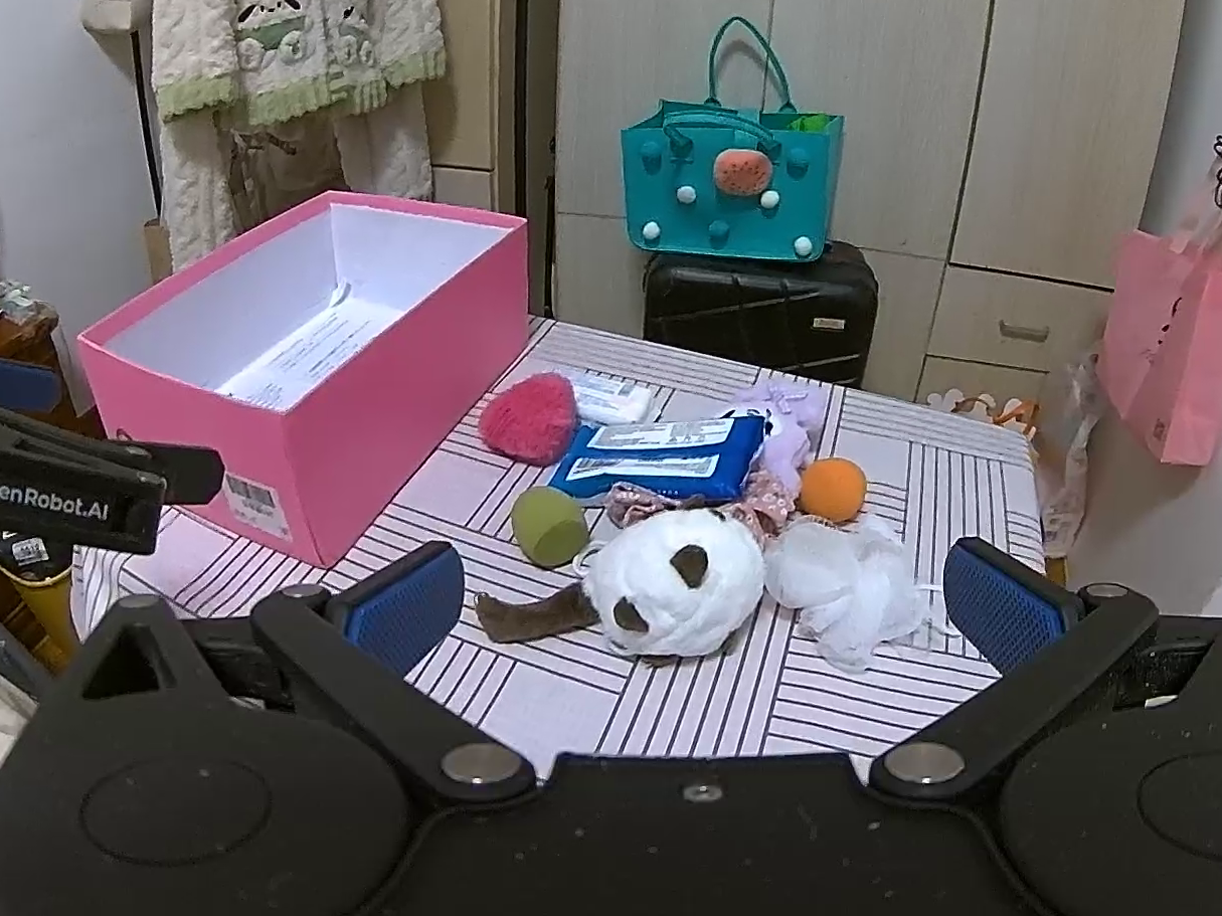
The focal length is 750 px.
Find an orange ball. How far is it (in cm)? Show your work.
Position in the image: (831, 489)
Opposite edges: (800, 482), (866, 498)
Span in the image = sqrt((866 - 800)**2 + (498 - 482)**2) = 68 px
Physical span ~ 4.0 cm
Distance = focal length * physical span / span in the image = 750 * 4.0 / 68 = 44.1 cm
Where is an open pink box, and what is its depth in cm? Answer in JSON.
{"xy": [381, 446], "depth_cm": 40.3}
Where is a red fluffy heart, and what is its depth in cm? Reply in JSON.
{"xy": [529, 418], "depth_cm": 45.9}
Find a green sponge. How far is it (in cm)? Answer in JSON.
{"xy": [549, 524], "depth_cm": 38.4}
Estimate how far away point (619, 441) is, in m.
0.457
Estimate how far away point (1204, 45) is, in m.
0.926
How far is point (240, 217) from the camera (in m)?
1.391
